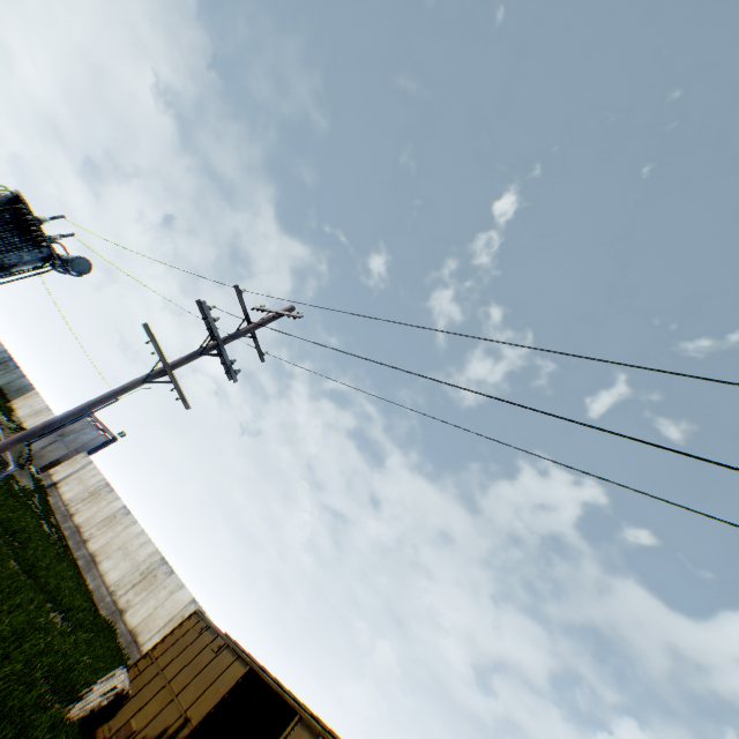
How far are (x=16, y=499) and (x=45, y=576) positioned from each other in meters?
8.13

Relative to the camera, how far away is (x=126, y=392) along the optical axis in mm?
8203

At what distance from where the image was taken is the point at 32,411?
42438 mm

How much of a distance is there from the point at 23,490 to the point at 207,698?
876 inches

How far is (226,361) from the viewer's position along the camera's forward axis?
9.78 metres

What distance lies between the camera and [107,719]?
10070mm

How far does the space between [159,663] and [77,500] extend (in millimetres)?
22617

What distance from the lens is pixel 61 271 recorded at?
17.7 meters

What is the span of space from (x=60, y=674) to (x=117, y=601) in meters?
11.6

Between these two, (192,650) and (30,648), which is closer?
(30,648)

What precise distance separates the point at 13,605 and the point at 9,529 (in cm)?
659

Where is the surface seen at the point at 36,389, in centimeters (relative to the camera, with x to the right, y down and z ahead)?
(-4311, 261, 4781)

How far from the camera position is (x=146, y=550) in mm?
22781

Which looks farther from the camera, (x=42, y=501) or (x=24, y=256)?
(x=42, y=501)

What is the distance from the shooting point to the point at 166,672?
35.6ft

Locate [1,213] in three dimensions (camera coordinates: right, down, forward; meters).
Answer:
(-13.92, -5.92, 13.98)

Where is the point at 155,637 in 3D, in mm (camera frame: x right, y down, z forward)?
(-10498, 13158, 18109)

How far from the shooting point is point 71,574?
16312 mm

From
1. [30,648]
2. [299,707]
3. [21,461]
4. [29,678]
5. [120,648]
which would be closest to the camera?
[299,707]

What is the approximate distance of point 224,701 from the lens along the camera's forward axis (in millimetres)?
13047

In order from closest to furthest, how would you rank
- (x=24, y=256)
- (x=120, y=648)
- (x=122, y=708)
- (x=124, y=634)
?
(x=122, y=708), (x=24, y=256), (x=120, y=648), (x=124, y=634)

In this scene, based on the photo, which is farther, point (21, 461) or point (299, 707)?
point (21, 461)

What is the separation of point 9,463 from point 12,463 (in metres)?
0.47
